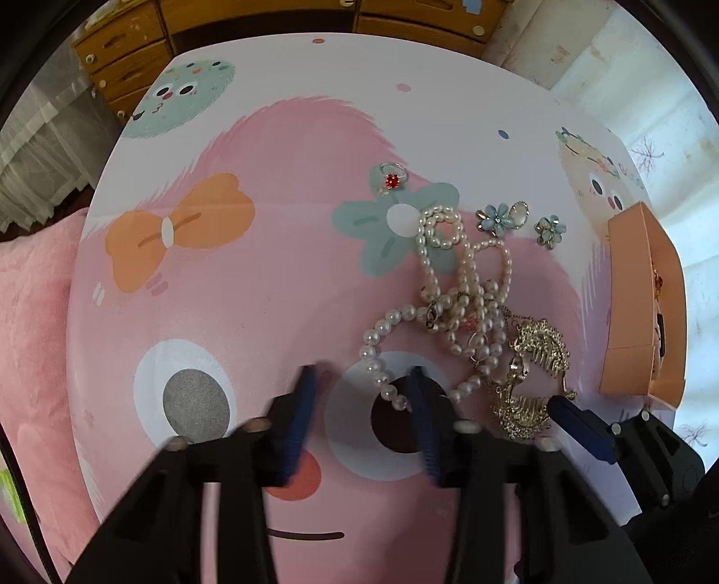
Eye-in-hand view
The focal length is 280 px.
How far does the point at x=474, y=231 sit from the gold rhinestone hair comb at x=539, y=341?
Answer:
about 0.080 m
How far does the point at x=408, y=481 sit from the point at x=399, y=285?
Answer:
about 0.105 m
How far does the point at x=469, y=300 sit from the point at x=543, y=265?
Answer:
about 0.071 m
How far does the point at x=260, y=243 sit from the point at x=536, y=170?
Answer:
about 0.216 m
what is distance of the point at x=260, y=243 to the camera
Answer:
about 0.137 m
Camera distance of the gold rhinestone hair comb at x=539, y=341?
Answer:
about 0.145 m
